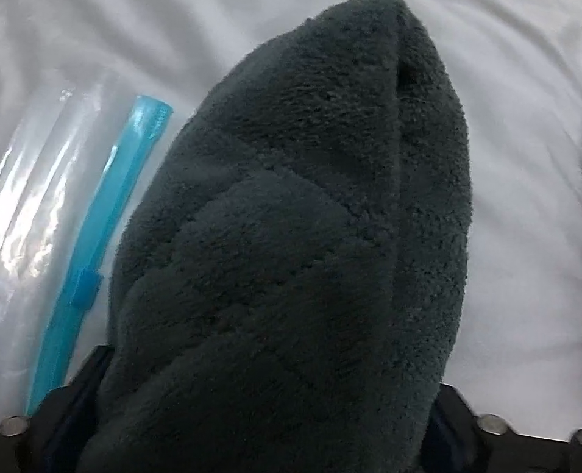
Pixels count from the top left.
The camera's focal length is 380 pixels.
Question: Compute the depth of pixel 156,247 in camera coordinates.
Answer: about 72 millimeters

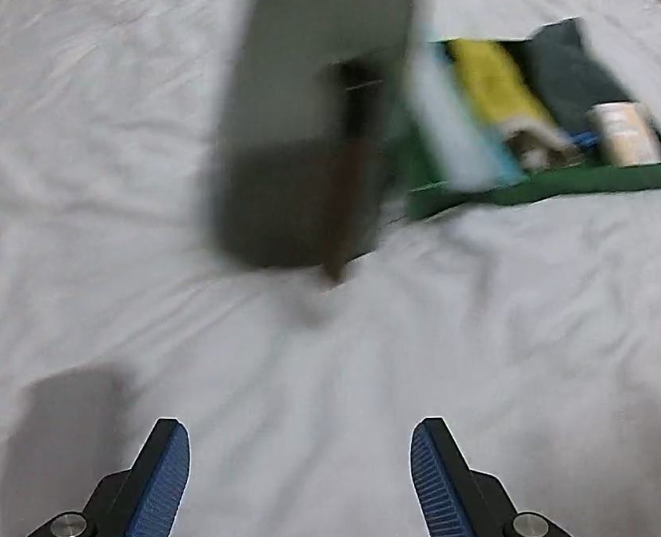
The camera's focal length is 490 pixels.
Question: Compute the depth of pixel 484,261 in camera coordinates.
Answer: about 320 millimeters

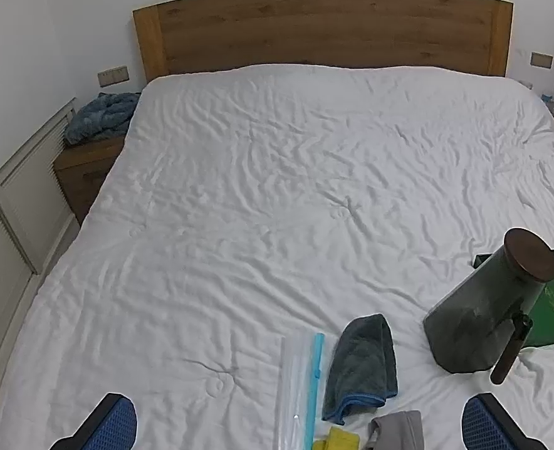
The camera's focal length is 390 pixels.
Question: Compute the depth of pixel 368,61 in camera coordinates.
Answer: about 1778 millimeters

